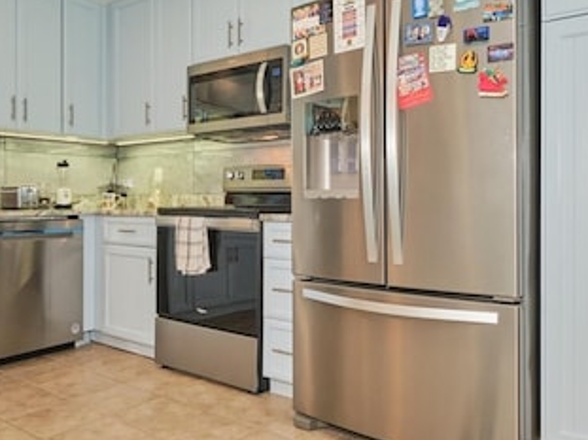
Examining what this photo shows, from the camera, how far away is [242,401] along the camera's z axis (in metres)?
2.73

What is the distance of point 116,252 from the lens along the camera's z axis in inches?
141

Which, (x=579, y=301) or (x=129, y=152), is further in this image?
(x=129, y=152)

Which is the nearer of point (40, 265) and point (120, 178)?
point (40, 265)

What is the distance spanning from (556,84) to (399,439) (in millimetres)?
1399

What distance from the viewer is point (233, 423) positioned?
2451 millimetres

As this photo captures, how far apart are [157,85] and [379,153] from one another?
2181 millimetres

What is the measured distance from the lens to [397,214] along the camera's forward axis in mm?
2049

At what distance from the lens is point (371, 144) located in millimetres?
2117

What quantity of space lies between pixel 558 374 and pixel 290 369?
4.03 feet

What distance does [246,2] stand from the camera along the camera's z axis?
10.7 feet

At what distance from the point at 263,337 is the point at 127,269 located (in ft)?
3.93

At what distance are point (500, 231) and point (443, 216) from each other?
20 cm

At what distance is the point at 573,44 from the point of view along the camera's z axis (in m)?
1.88

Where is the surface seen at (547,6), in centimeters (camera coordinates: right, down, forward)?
(88, -74, 192)

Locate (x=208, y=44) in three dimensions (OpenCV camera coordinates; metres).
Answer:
(-0.53, -1.10, 3.45)

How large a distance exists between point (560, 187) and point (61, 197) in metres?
3.28

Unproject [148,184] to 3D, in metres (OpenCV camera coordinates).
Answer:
(-1.13, -0.28, 4.30)

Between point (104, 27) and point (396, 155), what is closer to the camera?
point (396, 155)

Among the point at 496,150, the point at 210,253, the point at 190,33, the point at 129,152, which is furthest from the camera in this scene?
the point at 129,152

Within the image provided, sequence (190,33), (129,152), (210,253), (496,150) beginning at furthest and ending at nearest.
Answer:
(129,152), (190,33), (210,253), (496,150)

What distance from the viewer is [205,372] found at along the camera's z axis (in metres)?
3.02

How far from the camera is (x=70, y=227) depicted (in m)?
3.57
